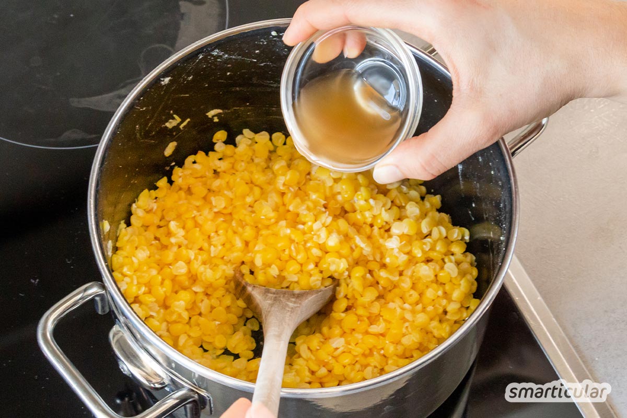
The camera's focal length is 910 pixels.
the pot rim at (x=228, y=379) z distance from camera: 41 centimeters.
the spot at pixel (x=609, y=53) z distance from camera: 44 centimeters.
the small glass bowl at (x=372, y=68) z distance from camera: 50 centimeters.
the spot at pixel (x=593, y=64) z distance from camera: 44 centimeters.
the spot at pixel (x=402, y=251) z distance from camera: 52 centimeters.
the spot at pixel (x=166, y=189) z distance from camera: 55 centimeters.
